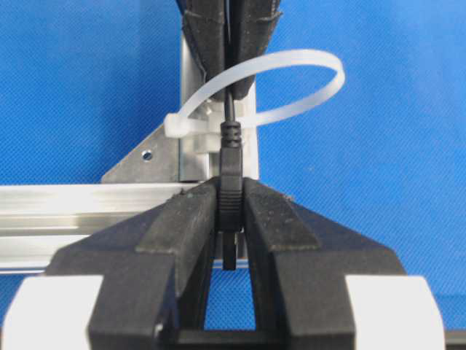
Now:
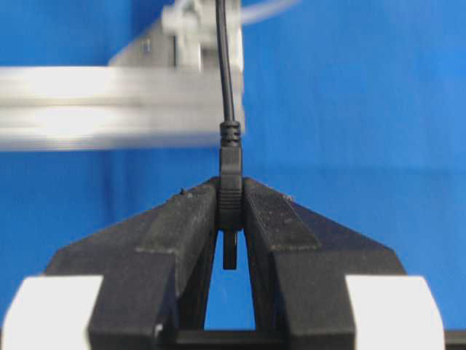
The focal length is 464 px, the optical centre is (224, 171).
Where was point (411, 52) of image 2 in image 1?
[453, 152]
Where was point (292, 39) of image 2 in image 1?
[314, 140]
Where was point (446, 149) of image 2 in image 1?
out of view
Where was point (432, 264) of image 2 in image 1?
out of view
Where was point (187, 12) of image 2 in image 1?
[193, 119]
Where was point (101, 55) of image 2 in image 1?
[97, 161]
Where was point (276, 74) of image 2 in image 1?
[297, 181]
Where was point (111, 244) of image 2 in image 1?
on the gripper
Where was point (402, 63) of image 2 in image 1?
[443, 165]
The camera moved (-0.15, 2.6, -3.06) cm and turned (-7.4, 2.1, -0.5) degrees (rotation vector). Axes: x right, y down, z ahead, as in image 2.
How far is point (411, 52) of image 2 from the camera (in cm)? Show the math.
Same point in image 1: (453, 152)
Lens distortion: small
Without the rotation = (453, 152) rotated by (7.4, -2.1, 0.5) degrees = (435, 94)
Disparity in y = 94 − 52 = 42 px
Pixels from centre = 94 − 171 = -77 px
Depth = (focal length × move down − pixels from centre × move ahead) ÷ disparity = (464 × 2.6 − (-77) × (-3.06)) ÷ 42 = (1206.4 − 235.62) ÷ 42 = 970.78 ÷ 42 = 23.1 cm
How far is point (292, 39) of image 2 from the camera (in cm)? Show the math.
Same point in image 1: (314, 140)
Lens distortion: small
Without the rotation = (314, 140) rotated by (7.4, -2.1, 0.5) degrees = (298, 80)
Disparity in y = 80 − 39 = 41 px
Pixels from centre = 80 − 171 = -91 px
Depth = (focal length × move down − pixels from centre × move ahead) ÷ disparity = (464 × 2.6 − (-91) × (-3.06)) ÷ 41 = (1206.4 − 278.46) ÷ 41 = 927.94 ÷ 41 = 22.6 cm
